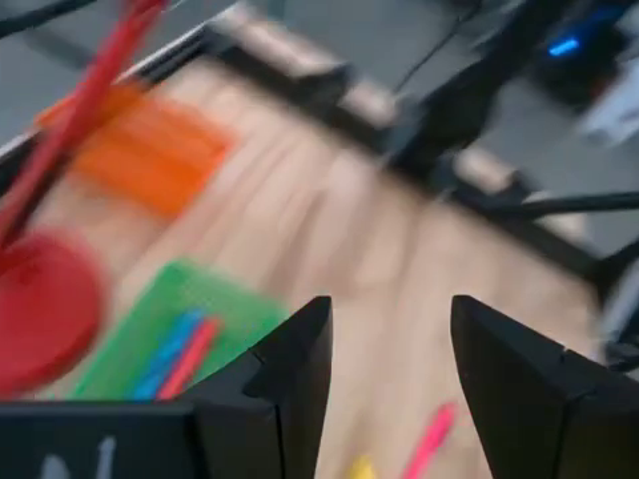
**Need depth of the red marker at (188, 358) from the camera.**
Relative to the camera, the red marker at (188, 358) sits at a depth of 0.37 m.

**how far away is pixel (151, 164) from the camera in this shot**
The range from the camera to pixel (151, 164) is 0.50 m.

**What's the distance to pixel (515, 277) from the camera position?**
The distance between the lens and pixel (515, 277) is 0.63 m.

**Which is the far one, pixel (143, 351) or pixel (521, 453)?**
Given pixel (143, 351) and pixel (521, 453), the farther one from the lens is pixel (143, 351).

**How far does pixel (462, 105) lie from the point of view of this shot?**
The camera is separated from pixel (462, 105) by 0.55 m.

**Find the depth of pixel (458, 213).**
Pixel (458, 213) lies at roughly 0.67 m from the camera.

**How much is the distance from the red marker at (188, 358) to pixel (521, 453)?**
The distance separating the red marker at (188, 358) and pixel (521, 453) is roughly 0.34 m.

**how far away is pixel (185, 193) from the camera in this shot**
Pixel (185, 193) appears at a camera distance of 0.48 m.

